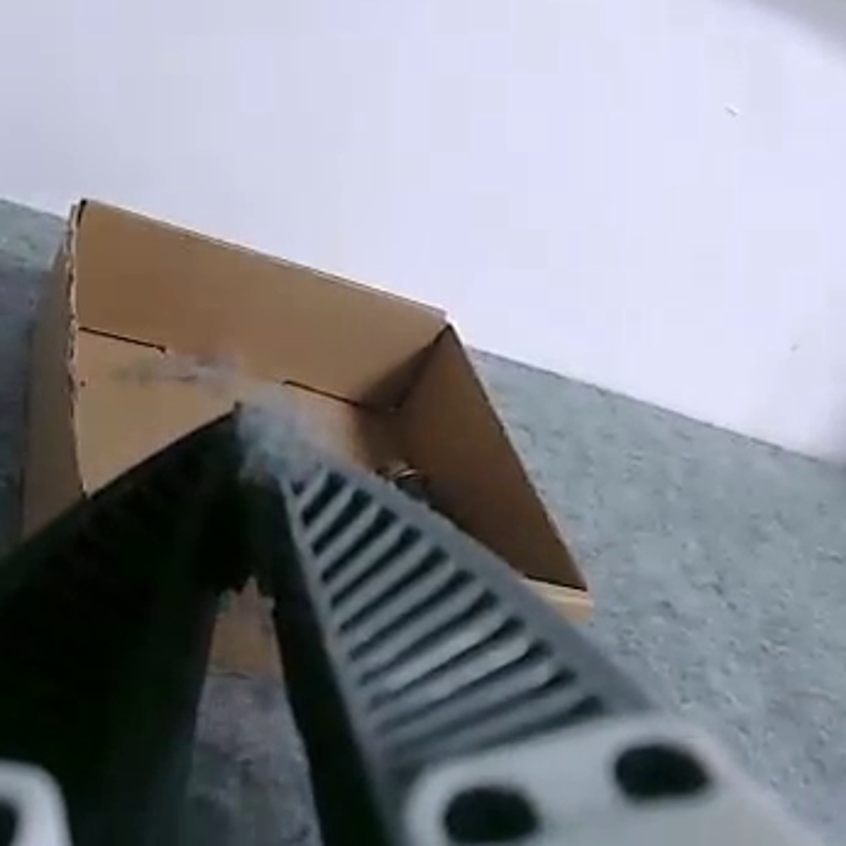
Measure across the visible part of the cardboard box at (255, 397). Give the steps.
Actual span ≈ 16.3 cm
Edges: (33, 362), (506, 437)
Apparent span = √((506 − 33)² + (437 − 362)²) = 479 px
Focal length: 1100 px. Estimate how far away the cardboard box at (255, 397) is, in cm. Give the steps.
Distance = focal length × actual span ÷ apparent span = 1100 × 16.3 ÷ 479 = 37.4 cm
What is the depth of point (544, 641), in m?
0.086
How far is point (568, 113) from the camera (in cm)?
51.7
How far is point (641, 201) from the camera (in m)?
0.547
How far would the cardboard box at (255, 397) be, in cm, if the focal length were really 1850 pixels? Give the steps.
Distance = focal length × actual span ÷ apparent span = 1850 × 16.3 ÷ 479 = 63.0 cm
